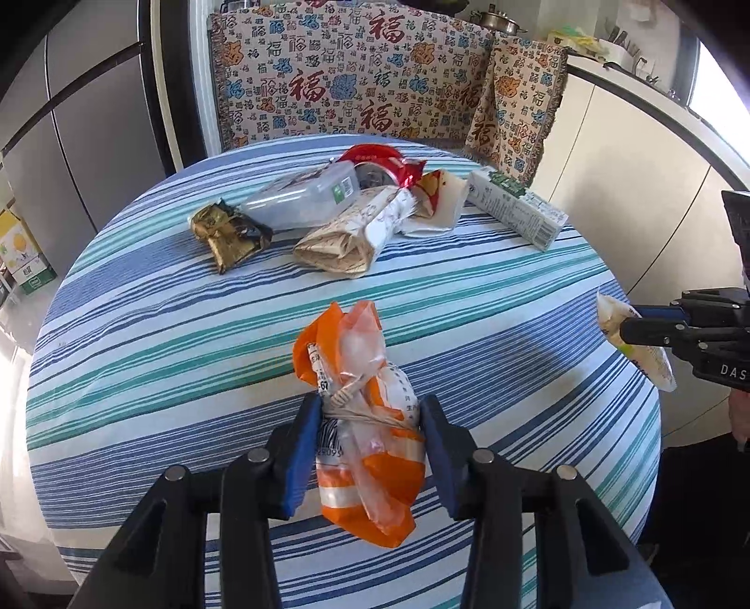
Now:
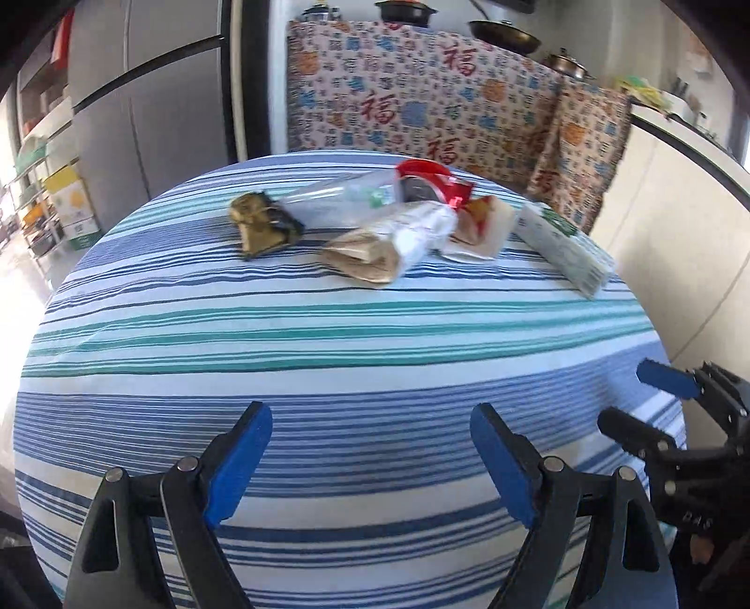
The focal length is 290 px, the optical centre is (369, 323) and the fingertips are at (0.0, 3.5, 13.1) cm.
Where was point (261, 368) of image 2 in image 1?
[270, 375]
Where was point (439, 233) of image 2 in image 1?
[402, 218]
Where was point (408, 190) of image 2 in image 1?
[363, 176]
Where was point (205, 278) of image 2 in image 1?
[187, 300]
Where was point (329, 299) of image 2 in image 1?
[313, 296]
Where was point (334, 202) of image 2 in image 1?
[298, 204]
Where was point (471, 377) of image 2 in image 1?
[455, 343]
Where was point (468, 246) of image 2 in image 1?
[425, 220]
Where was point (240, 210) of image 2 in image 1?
[204, 225]
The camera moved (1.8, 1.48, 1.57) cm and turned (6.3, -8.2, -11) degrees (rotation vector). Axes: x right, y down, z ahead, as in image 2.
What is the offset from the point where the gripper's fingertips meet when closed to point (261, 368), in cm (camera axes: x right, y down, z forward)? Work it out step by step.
In image 1: (270, 375)
Lens distortion: small
Corrected for the turn = (270, 375) rotated by (-6.3, 8.2, 11) degrees = (302, 390)
Disparity in x = 302 - 261 = 41 px
Pixels from centre = 302 - 369 = -67 px
Depth = (focal length · move right - pixels from centre · move ahead) / disparity = (290 · 1.8 - (-67) · 1.57) / 41 = (522 - (-105.19)) / 41 = 627.19 / 41 = 15.3 cm
Right of the camera ≈ -6.1 cm
Down from the camera ≈ 2.5 cm
Offset = (right, down, depth) - fingertips = (-6.1, 2.5, 15.3) - (0.0, 3.5, 13.1) = (-6.1, -1.0, 2.2) cm
Between the fingers? no
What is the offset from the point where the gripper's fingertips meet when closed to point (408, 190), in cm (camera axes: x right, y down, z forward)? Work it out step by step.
In image 1: (363, 176)
Lens distortion: too large to triangulate
Depth by eye ≈ 24.2 cm
Right of the camera ≈ 3.6 cm
Down from the camera ≈ -12.1 cm
Offset = (right, down, depth) - fingertips = (3.6, -12.1, 24.2) - (0.0, 3.5, 13.1) = (3.6, -15.6, 11.1) cm
Between the fingers? no
